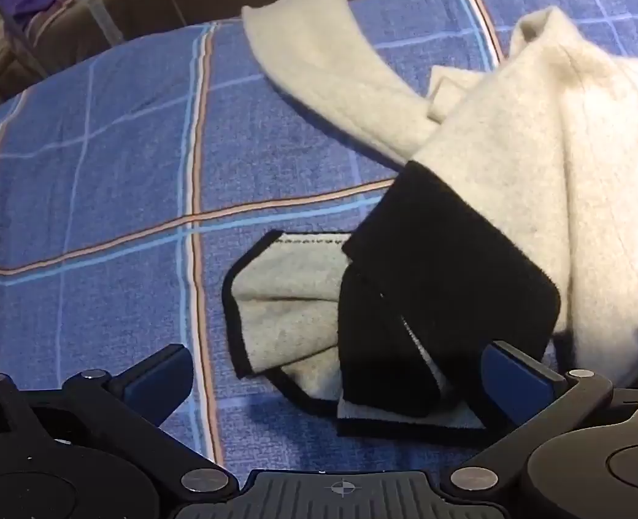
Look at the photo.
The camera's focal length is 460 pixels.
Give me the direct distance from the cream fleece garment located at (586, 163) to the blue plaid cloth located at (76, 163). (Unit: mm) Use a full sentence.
The real-world distance between the cream fleece garment located at (586, 163) and the blue plaid cloth located at (76, 163) is approximately 497 mm.
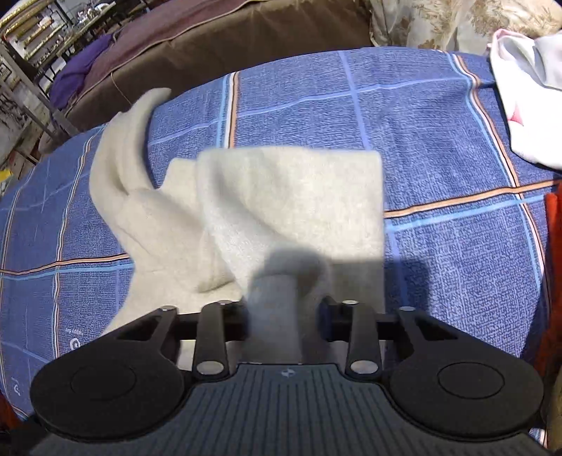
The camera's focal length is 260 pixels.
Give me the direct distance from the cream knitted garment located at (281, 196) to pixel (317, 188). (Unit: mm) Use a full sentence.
The real-world distance between the cream knitted garment located at (281, 196) and pixel (317, 188) is approximately 24 mm.
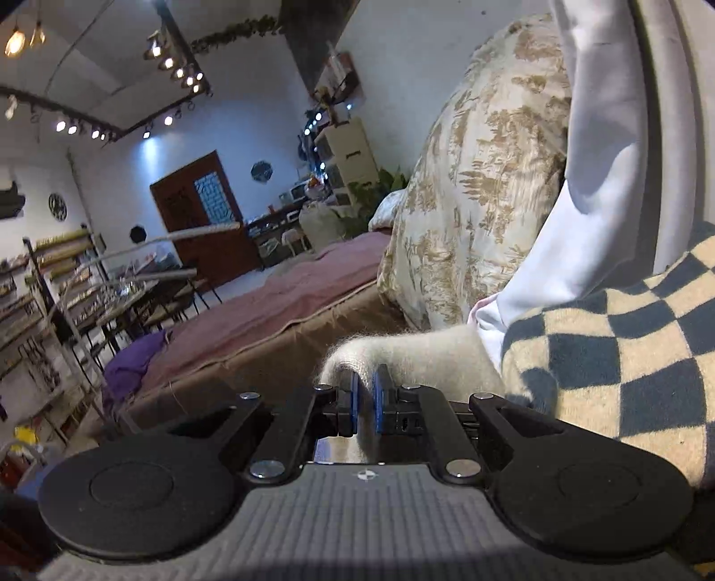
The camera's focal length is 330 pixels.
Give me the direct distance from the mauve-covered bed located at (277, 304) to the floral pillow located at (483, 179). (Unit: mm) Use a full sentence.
The real-world distance between the mauve-covered bed located at (277, 304) and the floral pillow located at (483, 179) is approximately 817 mm.
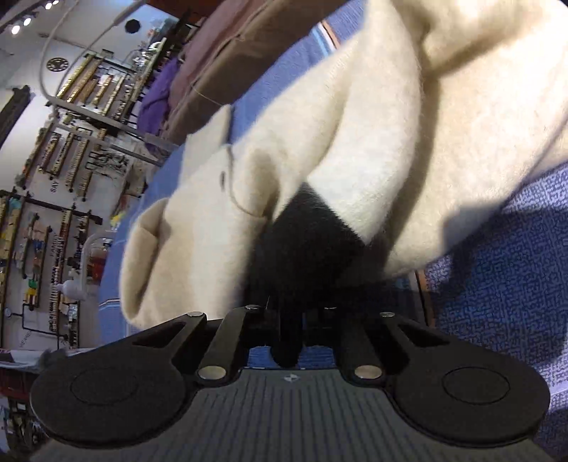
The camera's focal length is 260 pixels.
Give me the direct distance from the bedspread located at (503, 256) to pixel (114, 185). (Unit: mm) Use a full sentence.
The real-world distance between the bedspread located at (503, 256) and pixel (114, 185) is approximately 3628 mm.
